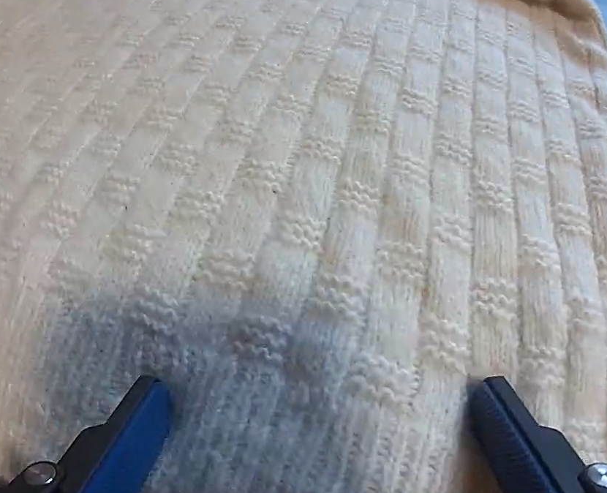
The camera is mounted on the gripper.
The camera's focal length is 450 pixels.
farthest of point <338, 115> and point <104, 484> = point <338, 115>
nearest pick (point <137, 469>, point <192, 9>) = point <137, 469>
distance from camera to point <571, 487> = 61 mm
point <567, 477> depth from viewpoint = 64 mm
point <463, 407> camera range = 108 mm
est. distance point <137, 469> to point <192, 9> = 223 mm
